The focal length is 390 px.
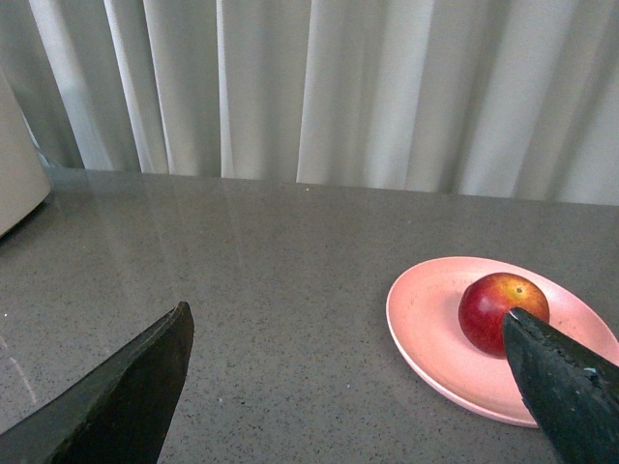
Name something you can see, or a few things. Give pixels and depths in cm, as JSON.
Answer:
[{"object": "apple", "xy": [493, 307], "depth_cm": 35.5}, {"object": "plate", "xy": [426, 324], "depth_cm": 41.9}]

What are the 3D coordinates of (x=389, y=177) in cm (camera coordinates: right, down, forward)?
(15.0, -11.3, 72.2)

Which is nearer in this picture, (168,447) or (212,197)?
(168,447)

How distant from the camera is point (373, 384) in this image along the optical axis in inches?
14.07

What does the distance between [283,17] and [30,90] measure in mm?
515

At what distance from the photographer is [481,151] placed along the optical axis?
0.672 m

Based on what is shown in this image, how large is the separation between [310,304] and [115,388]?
389mm

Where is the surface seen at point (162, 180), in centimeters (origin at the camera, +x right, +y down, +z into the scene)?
(-29.7, -11.6, 77.8)

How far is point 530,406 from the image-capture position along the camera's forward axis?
8.9 cm

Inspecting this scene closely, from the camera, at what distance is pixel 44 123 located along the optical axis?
0.777 metres

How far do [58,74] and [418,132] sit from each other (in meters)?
0.649

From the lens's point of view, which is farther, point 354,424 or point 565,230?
point 565,230

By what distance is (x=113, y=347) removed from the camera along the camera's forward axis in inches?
15.68

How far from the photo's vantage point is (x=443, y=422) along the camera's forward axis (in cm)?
32.4

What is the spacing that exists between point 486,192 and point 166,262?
0.564m

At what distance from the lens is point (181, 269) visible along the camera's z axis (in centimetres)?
51.5

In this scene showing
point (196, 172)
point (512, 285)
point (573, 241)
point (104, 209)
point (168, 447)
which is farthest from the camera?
point (196, 172)

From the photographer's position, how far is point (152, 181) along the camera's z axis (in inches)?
30.42
